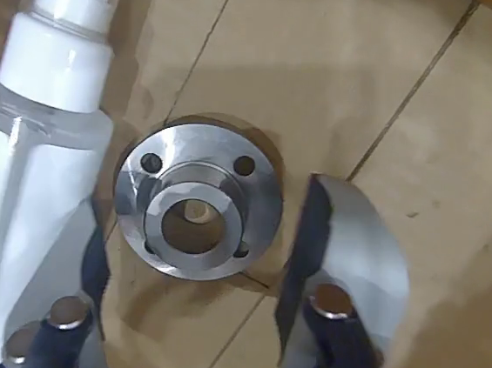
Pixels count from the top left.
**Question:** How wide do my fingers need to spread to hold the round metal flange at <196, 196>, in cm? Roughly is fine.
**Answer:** 5 cm.

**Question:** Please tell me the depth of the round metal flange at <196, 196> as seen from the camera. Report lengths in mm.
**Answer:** 121 mm.

